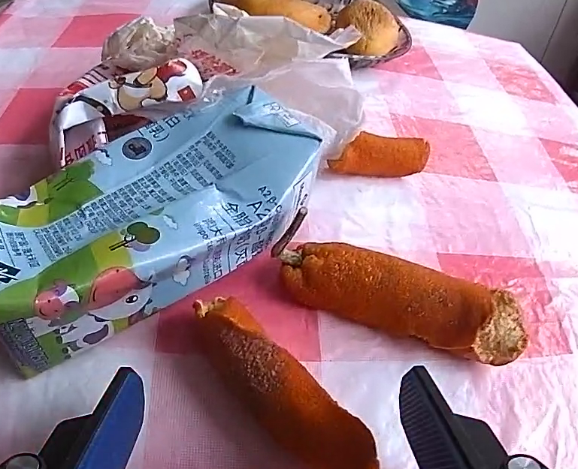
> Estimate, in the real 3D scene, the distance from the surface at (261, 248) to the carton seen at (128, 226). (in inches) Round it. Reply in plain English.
The 3D distance between the surface at (261, 248) and the carton seen at (128, 226) comes to 2 inches.
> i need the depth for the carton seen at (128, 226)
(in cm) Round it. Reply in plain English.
From the lens, the carton seen at (128, 226) is about 13 centimetres away.
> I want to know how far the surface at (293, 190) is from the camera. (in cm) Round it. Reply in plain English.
Measured from the camera, the surface at (293, 190) is 15 centimetres away.
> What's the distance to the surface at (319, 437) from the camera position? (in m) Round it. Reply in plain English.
The distance between the lens and the surface at (319, 437) is 0.12 metres.
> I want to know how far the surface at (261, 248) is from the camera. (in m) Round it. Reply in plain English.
Measured from the camera, the surface at (261, 248) is 0.16 metres away.
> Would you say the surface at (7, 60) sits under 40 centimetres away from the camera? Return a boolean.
True
